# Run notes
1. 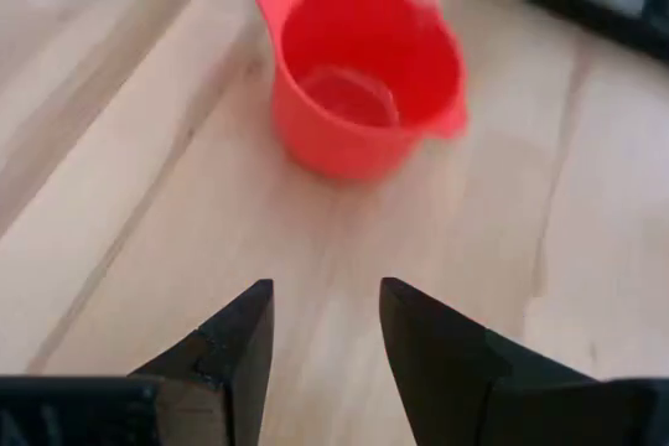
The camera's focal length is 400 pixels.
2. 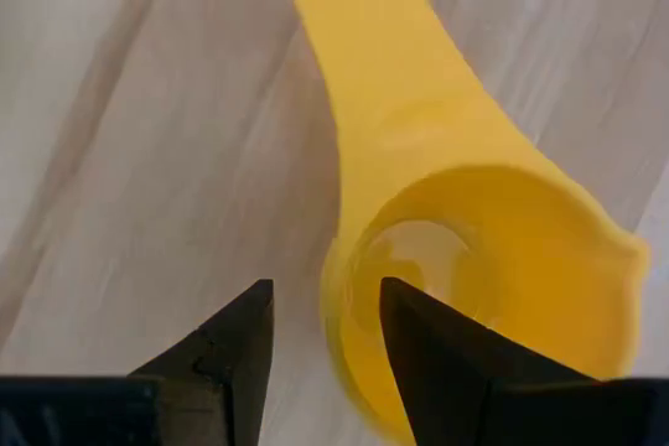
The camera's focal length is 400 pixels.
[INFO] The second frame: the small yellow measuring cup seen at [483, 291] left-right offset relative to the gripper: 5cm right
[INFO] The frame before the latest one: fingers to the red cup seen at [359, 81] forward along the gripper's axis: 14cm
